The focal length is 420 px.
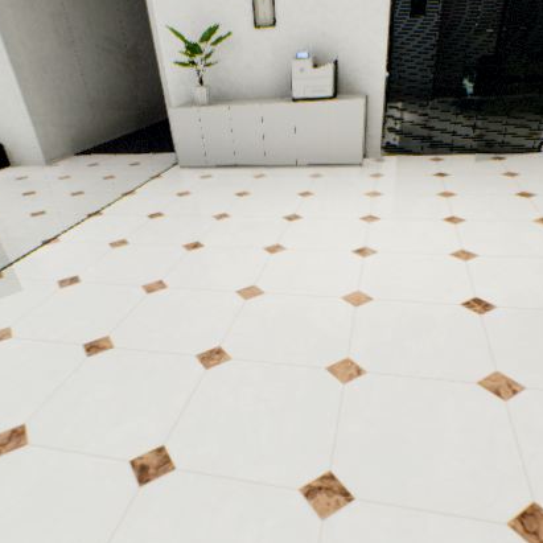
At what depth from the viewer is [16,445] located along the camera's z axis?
1878 mm

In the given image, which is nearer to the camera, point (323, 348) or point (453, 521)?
point (453, 521)

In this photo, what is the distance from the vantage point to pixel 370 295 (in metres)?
2.86

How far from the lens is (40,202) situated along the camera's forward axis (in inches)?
215

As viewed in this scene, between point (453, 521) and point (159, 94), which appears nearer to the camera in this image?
point (453, 521)

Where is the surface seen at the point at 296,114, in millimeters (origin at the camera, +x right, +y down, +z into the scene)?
(324, -1952, 5721)

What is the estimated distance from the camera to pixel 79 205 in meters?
5.23

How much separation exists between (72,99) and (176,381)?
7.47 metres

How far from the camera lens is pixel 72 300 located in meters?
3.11

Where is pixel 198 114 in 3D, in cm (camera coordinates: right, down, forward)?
(-97, -205, 603)

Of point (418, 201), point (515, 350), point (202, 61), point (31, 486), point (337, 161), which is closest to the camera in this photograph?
point (31, 486)

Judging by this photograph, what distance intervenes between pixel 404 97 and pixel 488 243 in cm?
854

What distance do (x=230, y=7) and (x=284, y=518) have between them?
6.11 metres

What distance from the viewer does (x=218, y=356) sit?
7.80ft

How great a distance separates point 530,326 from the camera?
2406mm

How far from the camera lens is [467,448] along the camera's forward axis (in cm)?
168

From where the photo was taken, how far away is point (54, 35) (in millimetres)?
7662

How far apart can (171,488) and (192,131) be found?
5.36 metres

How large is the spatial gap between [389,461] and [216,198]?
393 centimetres

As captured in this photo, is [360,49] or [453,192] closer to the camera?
[453,192]

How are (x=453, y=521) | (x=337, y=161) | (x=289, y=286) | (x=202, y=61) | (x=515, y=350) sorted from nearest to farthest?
(x=453, y=521) → (x=515, y=350) → (x=289, y=286) → (x=337, y=161) → (x=202, y=61)

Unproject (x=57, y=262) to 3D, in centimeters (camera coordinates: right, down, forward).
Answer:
(-187, -5, 376)

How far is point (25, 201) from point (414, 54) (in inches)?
355
